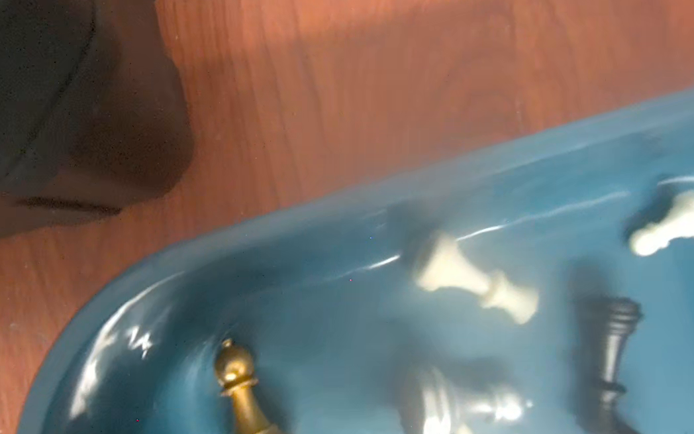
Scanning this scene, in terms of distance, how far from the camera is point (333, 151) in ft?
0.533

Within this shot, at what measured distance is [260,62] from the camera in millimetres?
165

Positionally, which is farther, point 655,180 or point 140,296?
point 655,180

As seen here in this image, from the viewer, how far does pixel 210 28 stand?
0.165 m

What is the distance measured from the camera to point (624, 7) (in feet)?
0.549

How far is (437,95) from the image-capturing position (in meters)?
0.164

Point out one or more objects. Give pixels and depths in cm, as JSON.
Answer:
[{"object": "gold pawn", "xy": [251, 413], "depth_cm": 14.1}]

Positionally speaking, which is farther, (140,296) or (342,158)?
(342,158)

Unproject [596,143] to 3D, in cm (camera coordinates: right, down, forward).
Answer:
(5.5, -1.5, 9.9)

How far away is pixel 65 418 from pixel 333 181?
0.102m

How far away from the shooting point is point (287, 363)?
15.6 cm

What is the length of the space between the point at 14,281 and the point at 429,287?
0.149m

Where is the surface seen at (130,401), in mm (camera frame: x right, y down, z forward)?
(-64, 51, 130)

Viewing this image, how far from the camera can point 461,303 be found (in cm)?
15.7

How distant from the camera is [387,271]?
6.22 inches

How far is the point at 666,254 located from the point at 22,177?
0.617ft

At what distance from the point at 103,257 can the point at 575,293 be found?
17.0 cm
